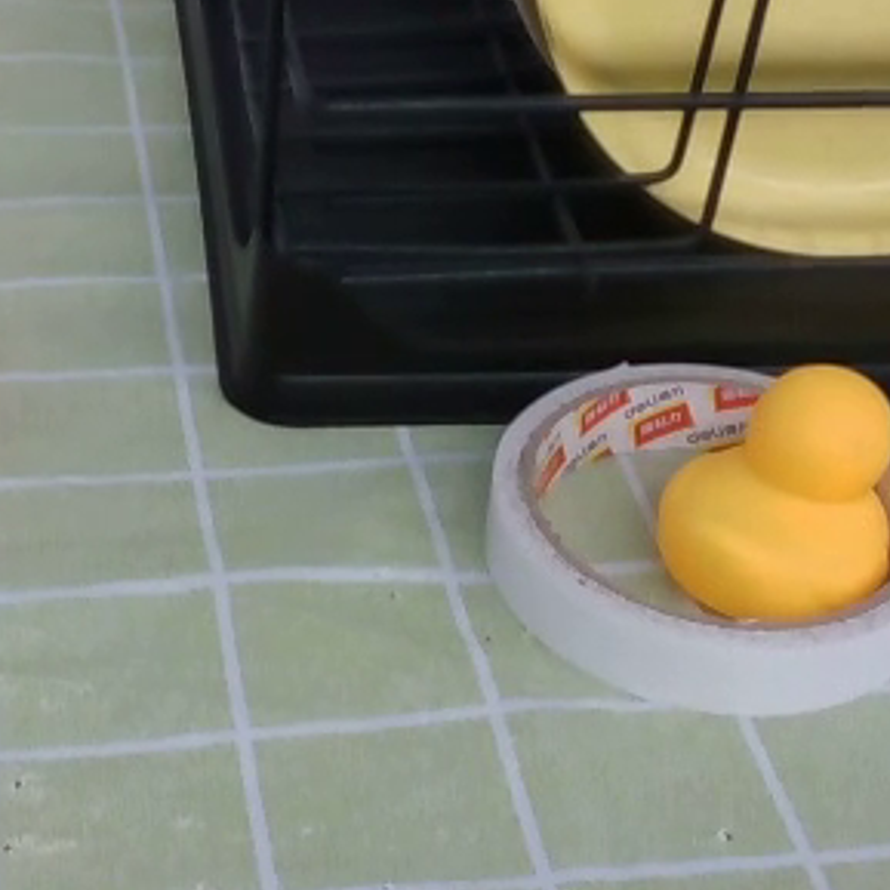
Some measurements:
Q: width of the little yellow duck? In mm, please.
A: 44
Q: The plate at (885, 4) or the tape roll, farther from camera?
A: plate
Q: What is the distance between the plate at (885, 4) and the tape roll at (712, 666), measured point to point? In mm, please.
A: 194
